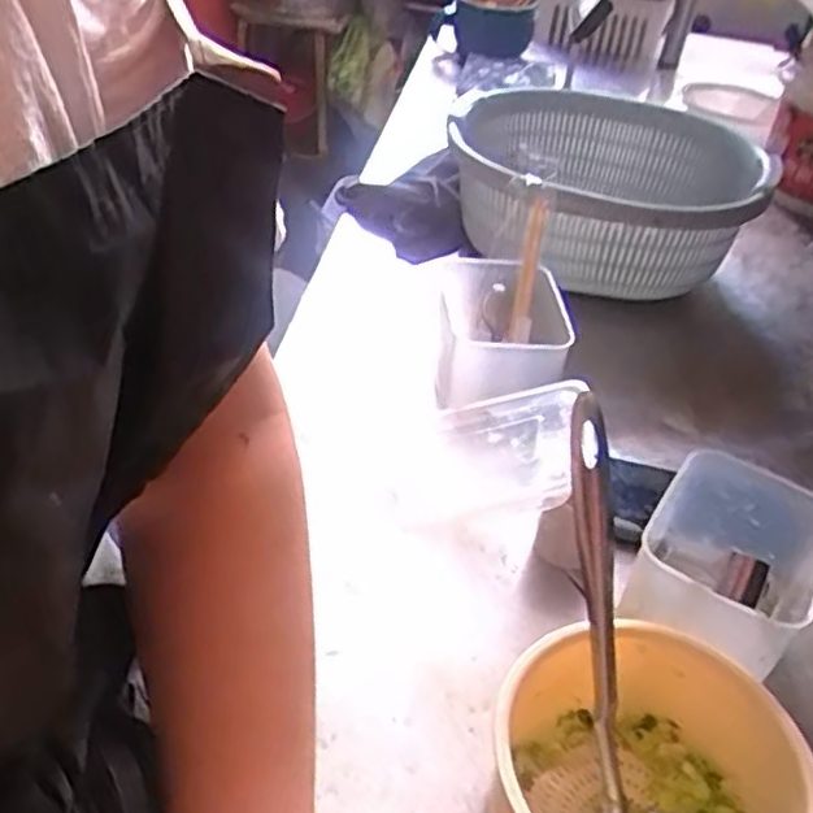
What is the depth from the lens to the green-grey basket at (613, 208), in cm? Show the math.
Edge pixels: (447, 141), (775, 192)
True size across the line of sight ≈ 32.9 cm
Size in pixels = √((775 − 447)² + (192 − 141)²) = 332 px
Focal length ≈ 840 px
Depth = focal length × true size ÷ size in pixels = 840 × 32.9 ÷ 332 = 83.2 cm
